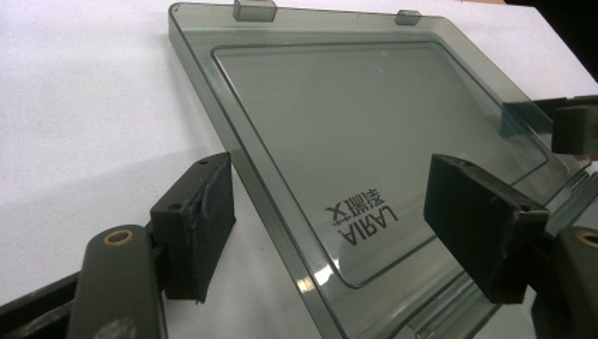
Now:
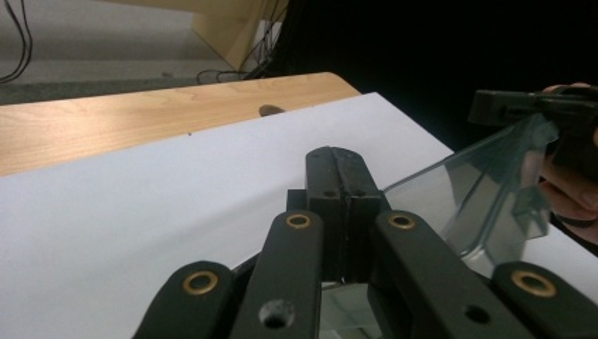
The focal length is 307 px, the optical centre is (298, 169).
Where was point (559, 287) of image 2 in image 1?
on the gripper
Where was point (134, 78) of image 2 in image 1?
out of view
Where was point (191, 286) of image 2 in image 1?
on the gripper
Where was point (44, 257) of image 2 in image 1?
[56, 120]
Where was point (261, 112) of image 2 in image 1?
out of view
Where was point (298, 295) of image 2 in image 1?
on the gripper
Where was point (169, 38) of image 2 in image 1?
out of view
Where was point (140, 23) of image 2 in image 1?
out of view
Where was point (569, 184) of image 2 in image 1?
out of view
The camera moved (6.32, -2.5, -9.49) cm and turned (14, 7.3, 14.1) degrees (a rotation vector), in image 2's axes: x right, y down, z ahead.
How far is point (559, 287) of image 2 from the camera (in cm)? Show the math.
Match in image 1: it moves with the camera, so can't triangulate
Estimated depth: about 5.4 cm
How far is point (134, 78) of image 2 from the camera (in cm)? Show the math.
Match in image 1: out of view, so can't triangulate
Estimated depth: about 147.1 cm
